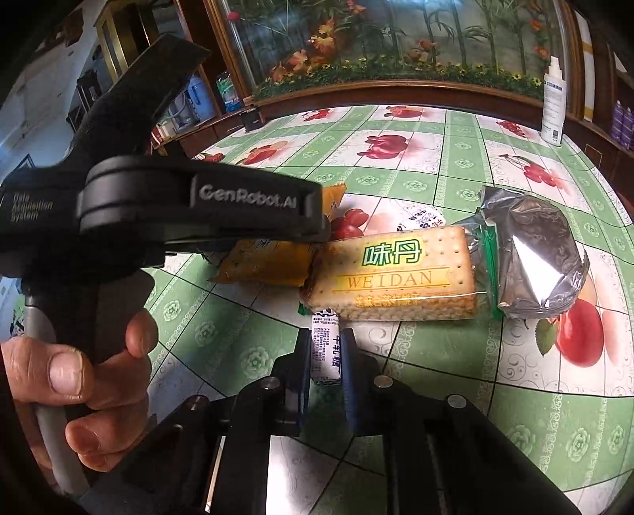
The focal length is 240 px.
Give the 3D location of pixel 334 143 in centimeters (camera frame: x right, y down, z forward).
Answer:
(1.6, -19.1, 32.5)

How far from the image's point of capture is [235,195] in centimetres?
6.8

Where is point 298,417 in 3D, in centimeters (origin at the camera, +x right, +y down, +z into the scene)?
(-0.8, 4.6, 6.8)

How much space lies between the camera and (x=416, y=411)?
2.46 inches

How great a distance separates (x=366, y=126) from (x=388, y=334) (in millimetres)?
361

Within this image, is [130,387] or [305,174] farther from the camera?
[305,174]

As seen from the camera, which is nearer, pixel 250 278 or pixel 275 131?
pixel 250 278

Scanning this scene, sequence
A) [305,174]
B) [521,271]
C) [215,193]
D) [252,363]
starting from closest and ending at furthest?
[215,193], [521,271], [252,363], [305,174]

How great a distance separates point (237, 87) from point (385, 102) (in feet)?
2.915

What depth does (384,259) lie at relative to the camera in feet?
0.402

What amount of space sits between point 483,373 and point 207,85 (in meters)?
1.815

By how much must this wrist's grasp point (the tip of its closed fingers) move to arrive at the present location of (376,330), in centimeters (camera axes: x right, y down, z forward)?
(2.8, -0.4, 0.2)

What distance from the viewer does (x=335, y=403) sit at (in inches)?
4.32

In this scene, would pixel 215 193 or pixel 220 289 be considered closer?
pixel 215 193

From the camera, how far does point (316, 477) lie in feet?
0.281

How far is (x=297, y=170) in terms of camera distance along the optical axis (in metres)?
0.285

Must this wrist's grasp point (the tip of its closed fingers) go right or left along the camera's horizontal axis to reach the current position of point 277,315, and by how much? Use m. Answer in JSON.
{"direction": "left", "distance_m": 0.030}

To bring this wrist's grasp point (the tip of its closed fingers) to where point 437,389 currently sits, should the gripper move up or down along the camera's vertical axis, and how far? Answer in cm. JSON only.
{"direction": "down", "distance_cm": 2.1}

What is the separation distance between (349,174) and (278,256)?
0.152 meters

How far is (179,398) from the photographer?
0.409ft

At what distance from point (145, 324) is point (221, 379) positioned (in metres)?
0.069

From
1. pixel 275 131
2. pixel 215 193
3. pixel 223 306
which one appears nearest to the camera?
pixel 215 193

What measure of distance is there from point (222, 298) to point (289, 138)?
347 millimetres

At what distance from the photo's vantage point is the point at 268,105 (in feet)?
3.705

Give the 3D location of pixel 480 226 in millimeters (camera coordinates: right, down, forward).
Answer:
(85, -25, 111)

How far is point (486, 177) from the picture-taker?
0.661 ft

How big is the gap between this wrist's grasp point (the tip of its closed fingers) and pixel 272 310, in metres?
0.045
